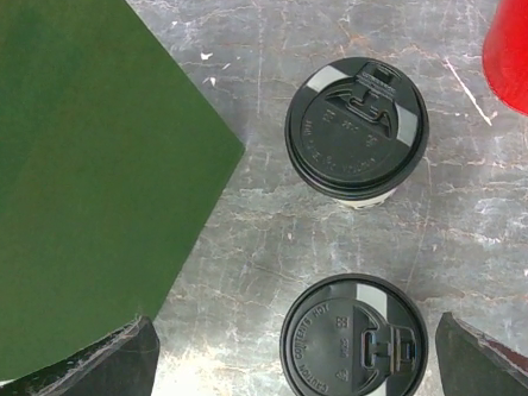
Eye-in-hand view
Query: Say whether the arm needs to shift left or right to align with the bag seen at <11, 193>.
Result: Left
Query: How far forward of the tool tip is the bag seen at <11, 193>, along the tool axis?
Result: 3.6in
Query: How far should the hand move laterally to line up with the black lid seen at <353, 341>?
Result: Right: 1.3in
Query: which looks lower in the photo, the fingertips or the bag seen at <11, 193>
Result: The fingertips
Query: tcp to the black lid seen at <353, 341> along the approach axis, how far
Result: 3.0in
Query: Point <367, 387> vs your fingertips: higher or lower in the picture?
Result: Lower
